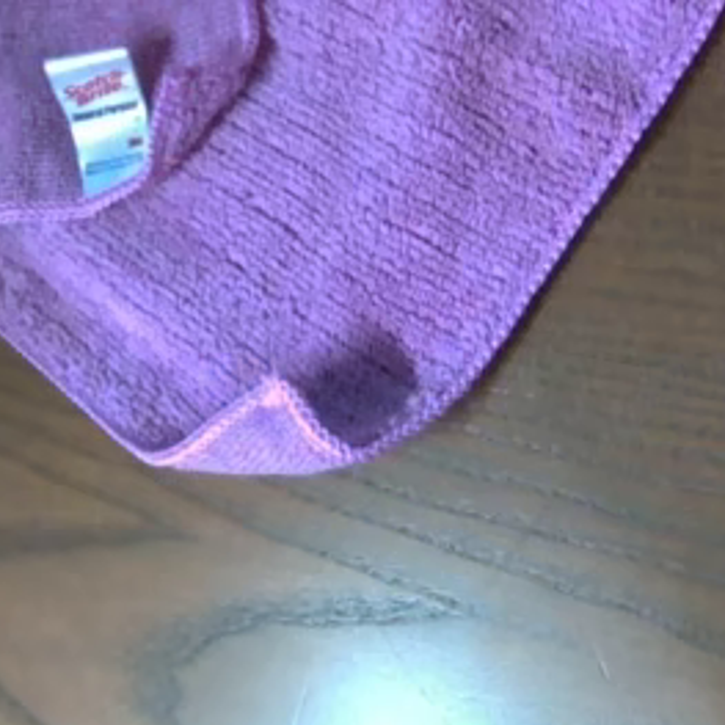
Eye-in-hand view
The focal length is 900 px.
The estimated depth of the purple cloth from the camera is nine inches.
